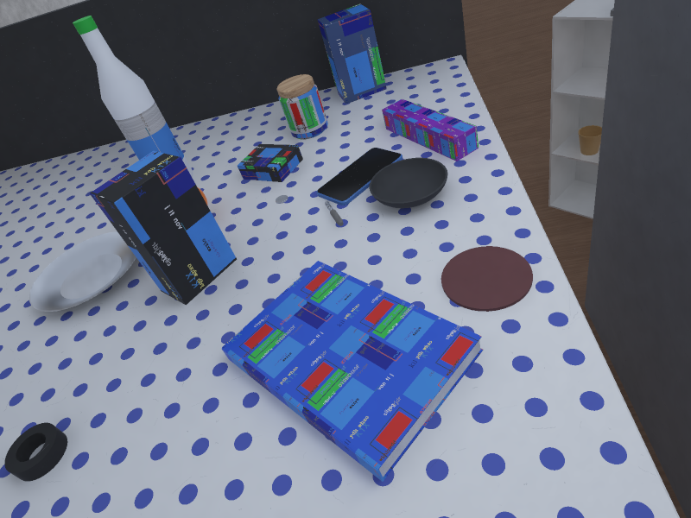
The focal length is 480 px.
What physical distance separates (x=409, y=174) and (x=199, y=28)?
608mm

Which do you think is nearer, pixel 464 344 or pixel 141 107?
pixel 464 344

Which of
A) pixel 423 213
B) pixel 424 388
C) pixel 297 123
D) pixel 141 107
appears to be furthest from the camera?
pixel 297 123

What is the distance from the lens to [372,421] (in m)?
0.422

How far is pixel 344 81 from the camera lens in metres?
0.963

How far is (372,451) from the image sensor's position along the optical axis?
40.2 centimetres

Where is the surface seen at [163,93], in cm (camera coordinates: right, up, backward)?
(-41.7, 37.9, -109.8)

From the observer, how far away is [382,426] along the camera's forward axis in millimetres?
417

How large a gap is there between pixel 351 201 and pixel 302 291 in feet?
0.677

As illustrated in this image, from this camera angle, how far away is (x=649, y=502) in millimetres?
344

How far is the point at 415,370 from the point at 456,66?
2.476 ft

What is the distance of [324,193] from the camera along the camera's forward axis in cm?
74.4

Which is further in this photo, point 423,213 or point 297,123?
point 297,123

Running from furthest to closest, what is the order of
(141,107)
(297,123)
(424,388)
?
1. (297,123)
2. (141,107)
3. (424,388)

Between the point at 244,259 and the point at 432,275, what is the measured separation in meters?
0.277

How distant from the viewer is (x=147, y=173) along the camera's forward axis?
1.863ft

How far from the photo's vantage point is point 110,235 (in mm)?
803

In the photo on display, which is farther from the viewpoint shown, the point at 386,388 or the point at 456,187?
the point at 456,187

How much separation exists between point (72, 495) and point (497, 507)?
0.402 meters

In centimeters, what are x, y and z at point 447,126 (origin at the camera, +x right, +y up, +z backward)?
(15.7, 20.4, -73.6)

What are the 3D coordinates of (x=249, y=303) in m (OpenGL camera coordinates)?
(-0.123, -0.057, -0.614)

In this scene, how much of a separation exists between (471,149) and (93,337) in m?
0.604

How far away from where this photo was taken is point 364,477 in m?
0.410
